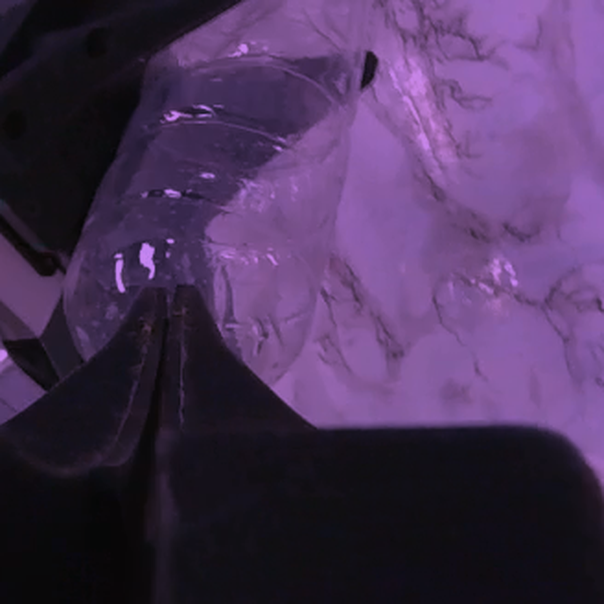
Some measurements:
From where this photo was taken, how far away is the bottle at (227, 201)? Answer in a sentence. Measured from the camera, the bottle at (227, 201) is 18.1 centimeters away.
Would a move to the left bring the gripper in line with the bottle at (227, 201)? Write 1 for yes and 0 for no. 0
